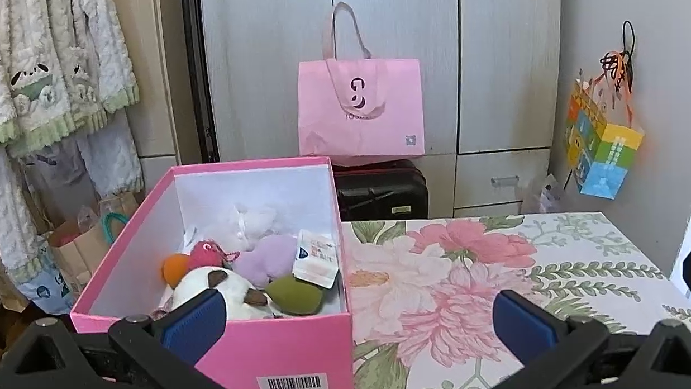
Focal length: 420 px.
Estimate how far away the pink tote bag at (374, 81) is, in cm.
106.2
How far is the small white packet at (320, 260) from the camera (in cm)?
41.0
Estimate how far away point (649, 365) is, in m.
0.062
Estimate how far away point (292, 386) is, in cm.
27.2
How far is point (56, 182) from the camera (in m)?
1.198
